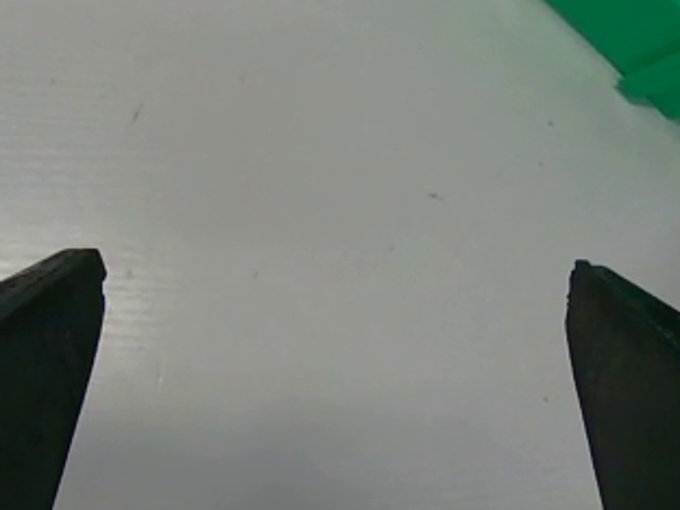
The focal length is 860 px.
[INFO] the point at 136,495 depth (from camera): 13.9 in.
[INFO] camera depth of the point at 295,282: 15.1 in.
[INFO] camera-to-point at 641,402 distance: 4.3 in.
[INFO] the point at 334,271 camera distance: 15.3 in.
[INFO] distance from the point at 269,219 to the point at 136,495: 5.0 in.
